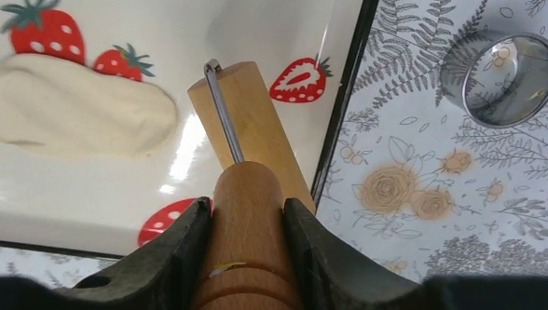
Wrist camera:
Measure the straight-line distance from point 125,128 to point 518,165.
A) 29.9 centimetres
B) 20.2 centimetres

A)

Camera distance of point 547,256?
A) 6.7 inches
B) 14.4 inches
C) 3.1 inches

B)

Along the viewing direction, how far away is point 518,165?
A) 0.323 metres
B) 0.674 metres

A)

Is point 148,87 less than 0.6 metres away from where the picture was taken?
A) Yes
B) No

A)

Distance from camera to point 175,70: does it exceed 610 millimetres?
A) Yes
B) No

B)

